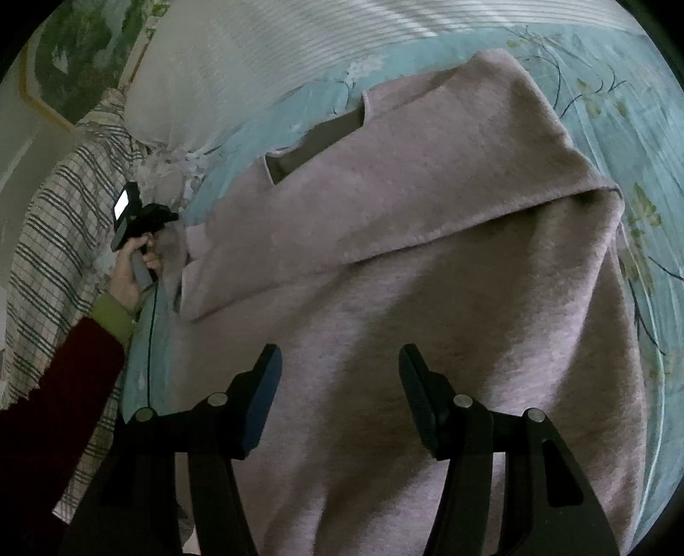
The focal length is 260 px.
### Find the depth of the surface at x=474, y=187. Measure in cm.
about 14.9cm

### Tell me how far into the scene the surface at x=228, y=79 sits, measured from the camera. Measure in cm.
about 35.5cm

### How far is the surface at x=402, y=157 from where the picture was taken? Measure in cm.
about 19.7cm

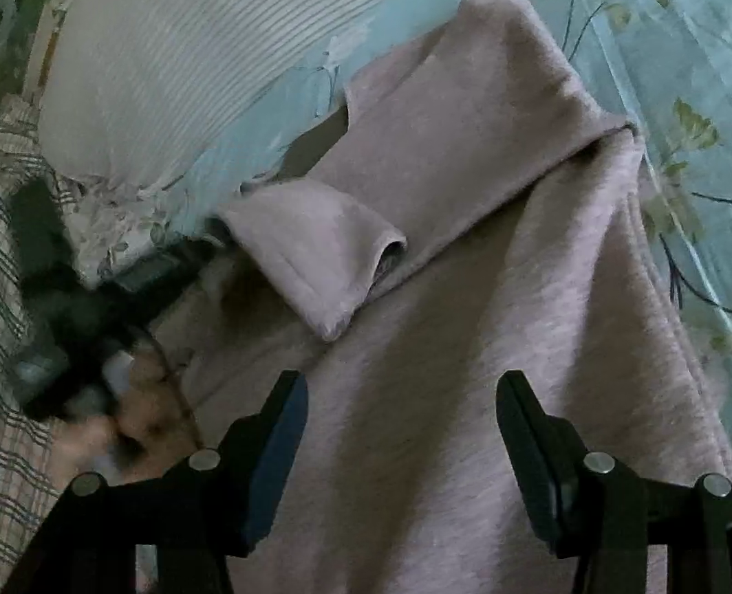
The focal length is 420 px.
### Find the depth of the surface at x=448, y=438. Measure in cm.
about 15.3cm

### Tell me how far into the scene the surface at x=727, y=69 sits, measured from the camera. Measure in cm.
about 11.6cm

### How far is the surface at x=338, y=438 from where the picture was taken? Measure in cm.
about 21.7cm

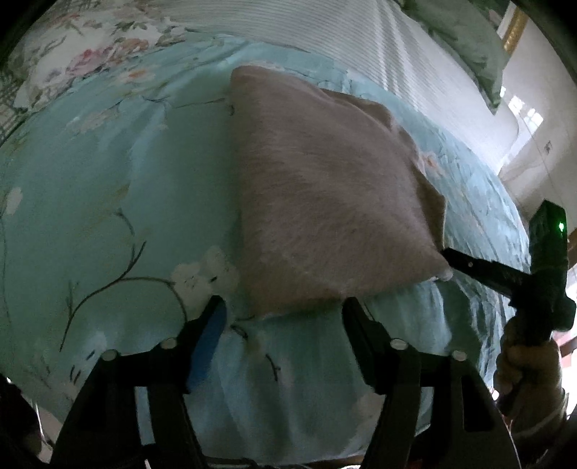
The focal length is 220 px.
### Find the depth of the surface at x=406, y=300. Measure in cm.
about 16.3cm

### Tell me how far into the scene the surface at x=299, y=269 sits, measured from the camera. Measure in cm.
about 11.8cm

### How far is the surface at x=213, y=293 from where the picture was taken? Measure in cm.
about 11.9cm

